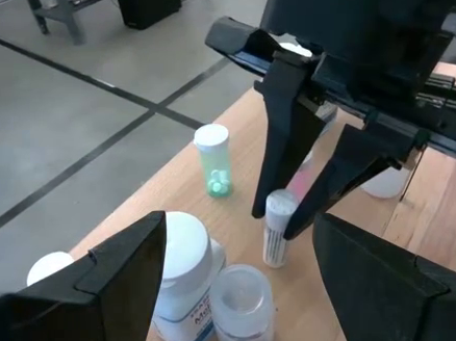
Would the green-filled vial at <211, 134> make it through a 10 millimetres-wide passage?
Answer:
no
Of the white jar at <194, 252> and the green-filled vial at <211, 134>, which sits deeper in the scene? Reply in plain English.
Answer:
The more distant is the green-filled vial.
